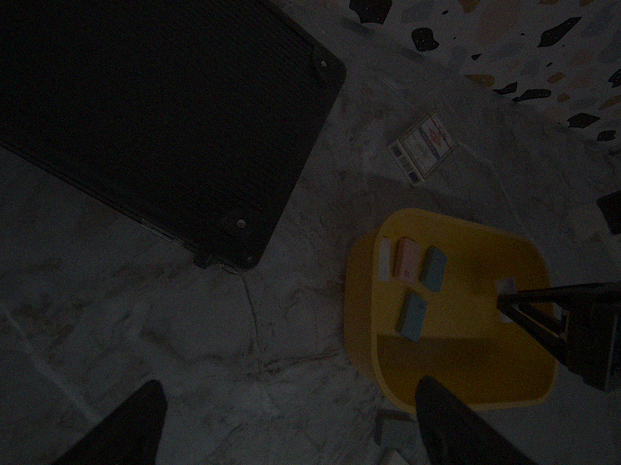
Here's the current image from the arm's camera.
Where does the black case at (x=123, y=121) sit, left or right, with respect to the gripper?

Left.

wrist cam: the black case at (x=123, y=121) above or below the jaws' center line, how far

Up 7.6cm.

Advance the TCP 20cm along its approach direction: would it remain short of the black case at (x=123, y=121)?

No.

